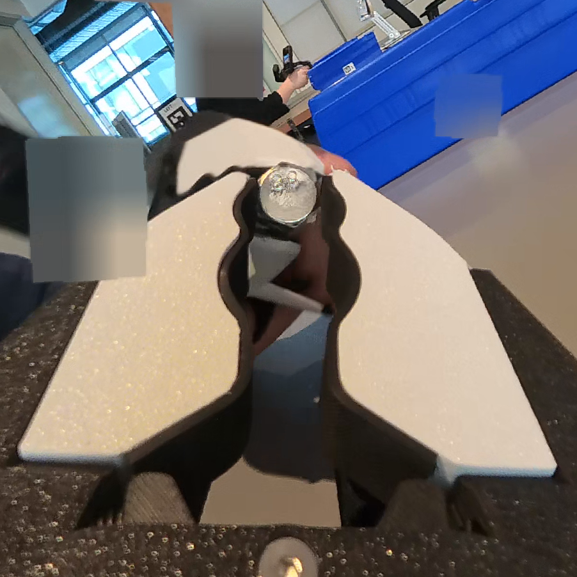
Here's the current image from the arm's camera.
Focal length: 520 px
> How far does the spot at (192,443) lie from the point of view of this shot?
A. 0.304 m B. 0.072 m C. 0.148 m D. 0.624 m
B.
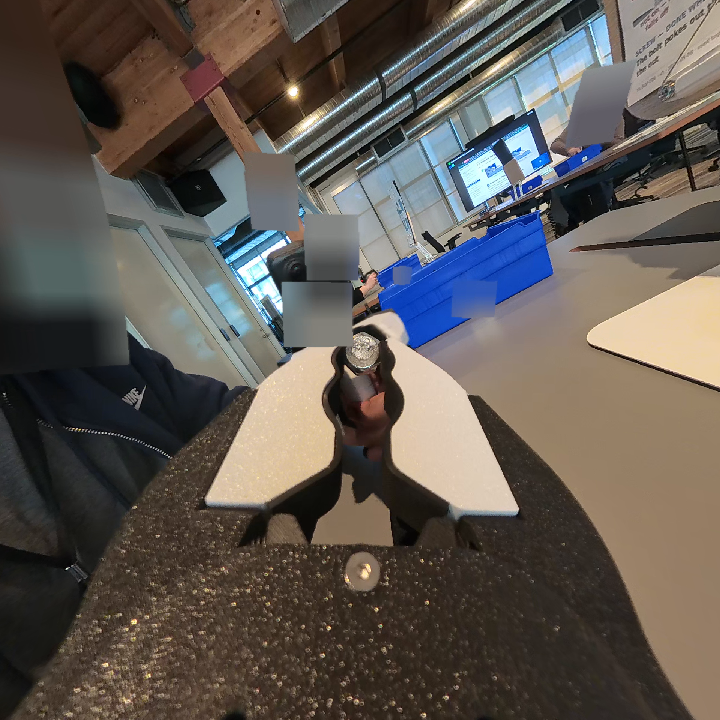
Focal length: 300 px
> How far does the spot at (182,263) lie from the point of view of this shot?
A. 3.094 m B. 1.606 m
A.
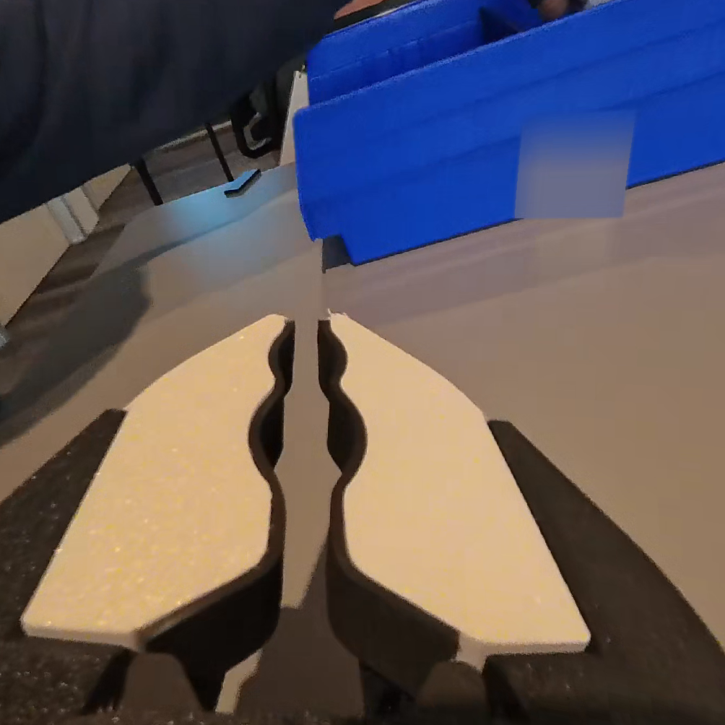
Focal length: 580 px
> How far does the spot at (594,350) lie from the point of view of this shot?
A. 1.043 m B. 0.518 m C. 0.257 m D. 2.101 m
C.
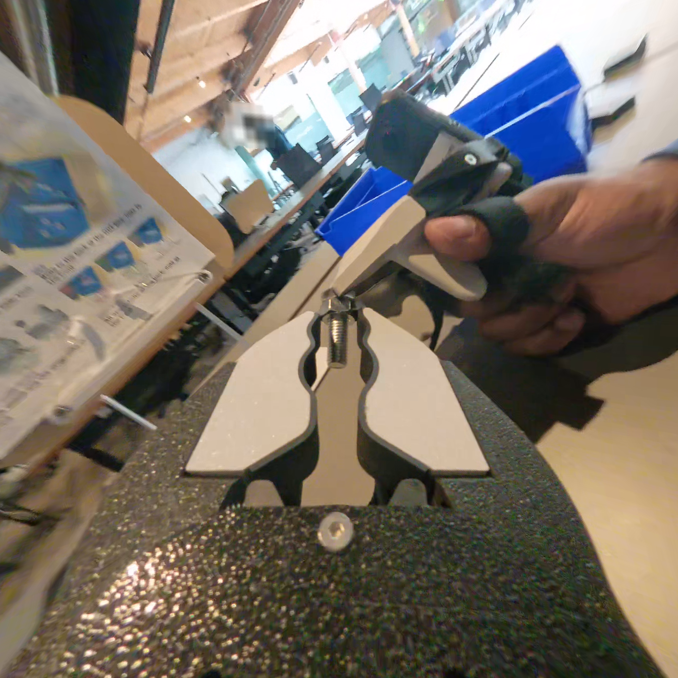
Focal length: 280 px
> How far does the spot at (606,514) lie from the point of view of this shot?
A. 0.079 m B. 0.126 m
B.
